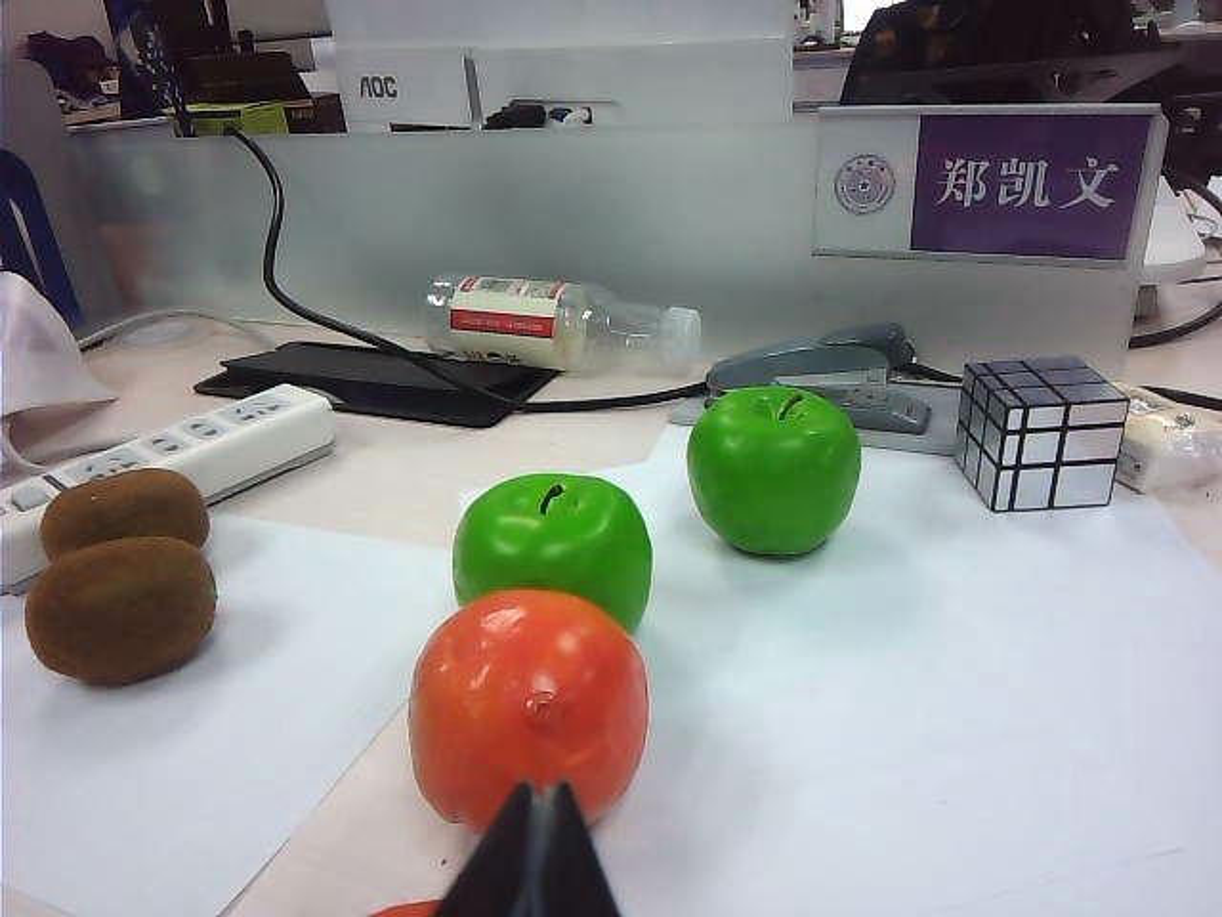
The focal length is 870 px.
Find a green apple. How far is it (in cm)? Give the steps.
Position in the image: (774, 449)
Edge pixels: (688, 469), (858, 469)
Span in the image = 858 - 688 = 170 px
Physical span: about 7.6 cm
Depth = focal length * physical span / span in the image = 870 * 7.6 / 170 = 38.9 cm
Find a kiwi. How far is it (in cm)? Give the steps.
Position in the image: (121, 610)
Edge pixels: (102, 542), (141, 678)
Span in the image = sqrt((141 - 102)^2 + (678 - 542)^2) = 141 px
Physical span: about 5.9 cm
Depth = focal length * physical span / span in the image = 870 * 5.9 / 141 = 36.4 cm
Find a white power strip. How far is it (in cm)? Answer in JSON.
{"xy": [231, 447], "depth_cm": 50.0}
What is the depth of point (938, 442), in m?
0.50
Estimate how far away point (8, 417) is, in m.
0.57
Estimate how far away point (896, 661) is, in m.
0.34
